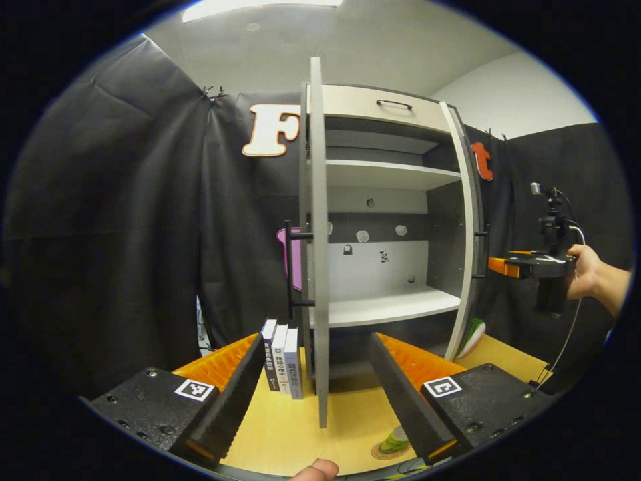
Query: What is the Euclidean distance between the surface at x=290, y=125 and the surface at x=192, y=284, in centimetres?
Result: They're about 82.0 centimetres apart.
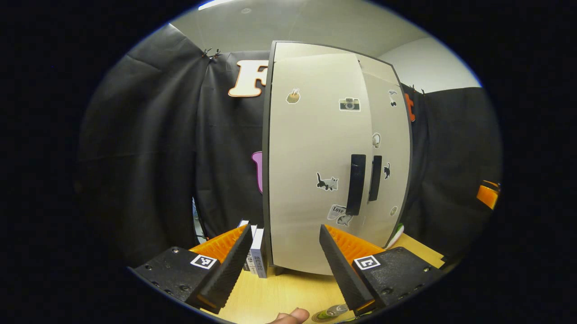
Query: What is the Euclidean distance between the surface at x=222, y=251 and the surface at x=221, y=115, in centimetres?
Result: They're about 77.4 centimetres apart.
